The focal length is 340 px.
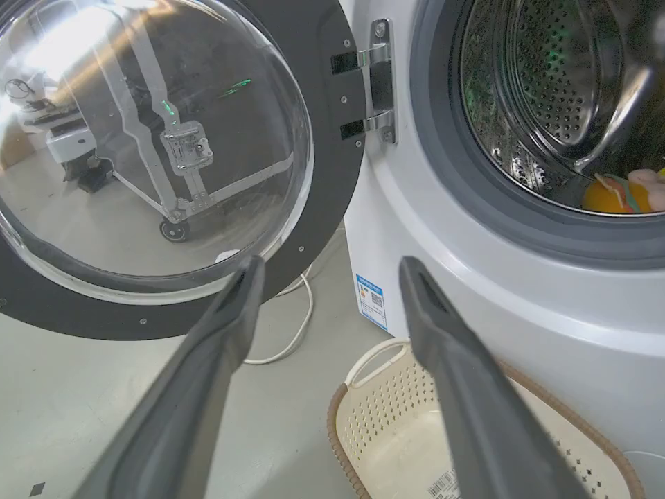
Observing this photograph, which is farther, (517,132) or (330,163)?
(517,132)

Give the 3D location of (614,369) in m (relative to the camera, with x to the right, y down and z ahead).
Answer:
(0.287, 0.123, 0.343)

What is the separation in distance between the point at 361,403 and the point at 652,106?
63.9 cm

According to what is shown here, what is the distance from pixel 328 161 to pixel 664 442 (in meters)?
0.466

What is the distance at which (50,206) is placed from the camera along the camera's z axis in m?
0.308

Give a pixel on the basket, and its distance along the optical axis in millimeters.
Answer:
[366,388], 481 millimeters

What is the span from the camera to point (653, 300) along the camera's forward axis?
0.301 m

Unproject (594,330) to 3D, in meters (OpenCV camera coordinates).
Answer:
(0.270, 0.084, 0.350)

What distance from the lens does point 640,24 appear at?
1.576ft

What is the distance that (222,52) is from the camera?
32.0 centimetres

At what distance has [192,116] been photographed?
1.096ft

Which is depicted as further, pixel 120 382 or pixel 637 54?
pixel 120 382

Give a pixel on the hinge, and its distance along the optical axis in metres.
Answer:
(379, 83), 0.406 metres

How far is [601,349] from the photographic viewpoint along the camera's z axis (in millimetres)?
343

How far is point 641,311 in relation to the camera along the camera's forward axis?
1.027 feet

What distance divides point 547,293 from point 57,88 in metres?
0.527

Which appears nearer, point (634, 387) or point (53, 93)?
point (53, 93)

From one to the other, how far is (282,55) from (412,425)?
21.85 inches

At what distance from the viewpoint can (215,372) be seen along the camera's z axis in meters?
0.074
